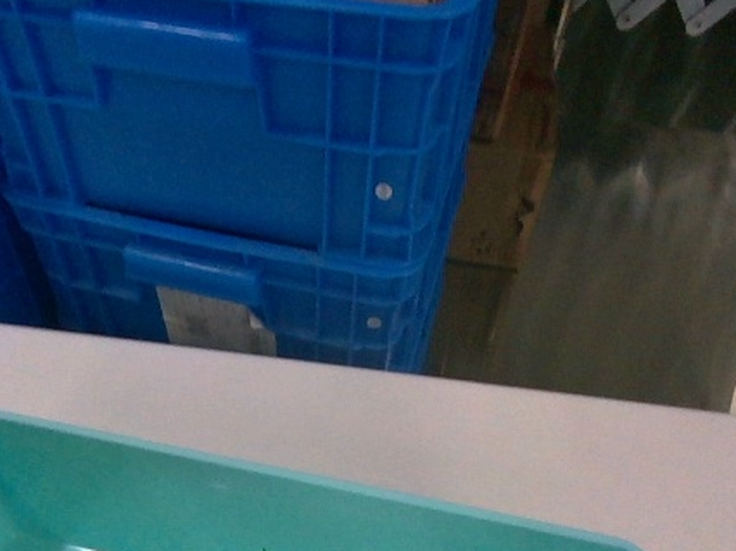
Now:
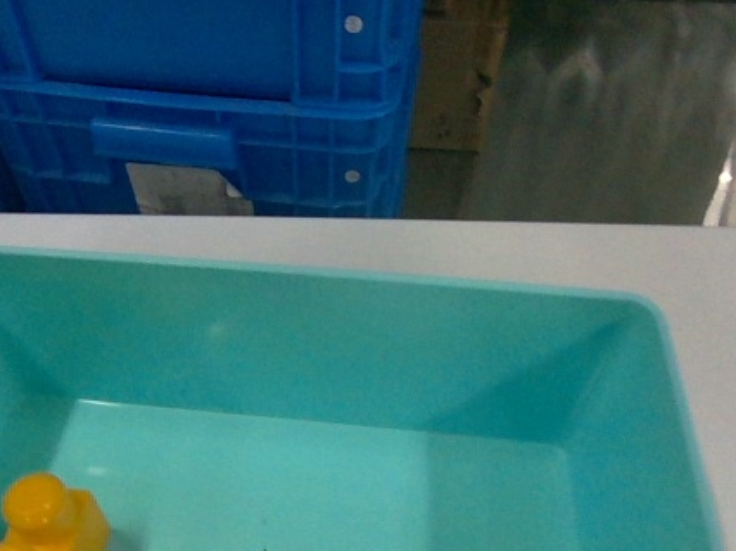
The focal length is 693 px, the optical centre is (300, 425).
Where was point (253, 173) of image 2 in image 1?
[276, 309]
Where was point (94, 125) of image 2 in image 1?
[127, 251]
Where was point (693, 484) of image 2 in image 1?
out of view
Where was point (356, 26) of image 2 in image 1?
[386, 194]
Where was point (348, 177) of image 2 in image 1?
[369, 323]
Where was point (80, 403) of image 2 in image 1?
[69, 548]
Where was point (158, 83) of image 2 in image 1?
[192, 220]
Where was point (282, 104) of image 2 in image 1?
[309, 253]
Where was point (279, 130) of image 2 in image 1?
[304, 274]
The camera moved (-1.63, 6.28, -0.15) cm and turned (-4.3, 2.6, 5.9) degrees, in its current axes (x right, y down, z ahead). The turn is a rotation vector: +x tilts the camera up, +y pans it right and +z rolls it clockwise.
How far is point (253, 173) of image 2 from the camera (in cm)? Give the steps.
Same point in image 1: (276, 309)
Lens distortion: small
Corrected for the turn = (276, 309) rotated by (4.3, -2.6, -5.9) degrees = (229, 259)
Shift in y = 259 - 173 = 86 px
Pixels from centre = 259 - 425 = -166 px
Depth = (focal length · move down - pixels from centre · move ahead) / shift = (693 · 6.28 - (-166) · (-0.15)) / 86 = (4352.04 - 24.9) / 86 = 4327.14 / 86 = 50.3 cm
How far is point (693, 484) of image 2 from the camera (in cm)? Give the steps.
Same point in image 1: out of view, so can't triangulate
Depth ≈ 22.3 cm
